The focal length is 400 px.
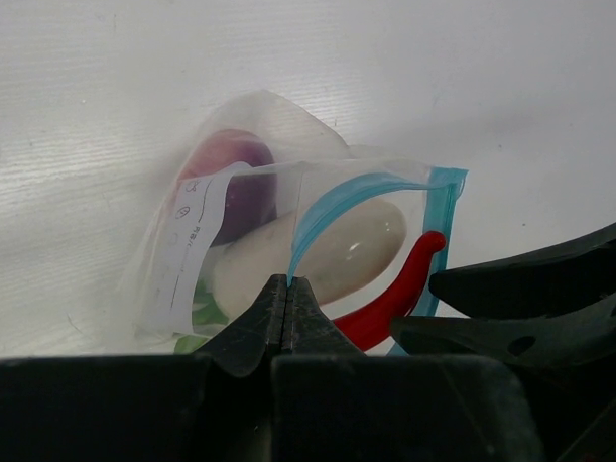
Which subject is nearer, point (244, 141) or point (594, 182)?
point (244, 141)

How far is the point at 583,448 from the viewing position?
98mm

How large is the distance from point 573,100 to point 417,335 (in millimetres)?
365

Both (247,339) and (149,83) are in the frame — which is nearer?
(247,339)

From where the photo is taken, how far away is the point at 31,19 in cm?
24.2

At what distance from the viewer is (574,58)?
38.5cm

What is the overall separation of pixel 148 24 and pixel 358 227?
0.651 ft

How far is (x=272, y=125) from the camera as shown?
0.979 ft

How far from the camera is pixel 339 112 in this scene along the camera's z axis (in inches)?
12.37

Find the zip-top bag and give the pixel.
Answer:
(232, 235)

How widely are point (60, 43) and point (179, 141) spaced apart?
9.1cm

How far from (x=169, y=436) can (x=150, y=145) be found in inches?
10.68

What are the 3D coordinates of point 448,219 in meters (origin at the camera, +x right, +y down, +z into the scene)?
(0.065, -0.005, 0.182)

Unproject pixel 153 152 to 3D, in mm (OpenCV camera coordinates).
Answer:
(-107, -54, 273)

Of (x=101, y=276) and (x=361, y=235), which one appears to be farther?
(x=101, y=276)

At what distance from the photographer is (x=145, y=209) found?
0.905 feet

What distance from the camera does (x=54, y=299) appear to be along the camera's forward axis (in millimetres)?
263

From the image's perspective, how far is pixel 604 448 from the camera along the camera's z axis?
0.09 meters
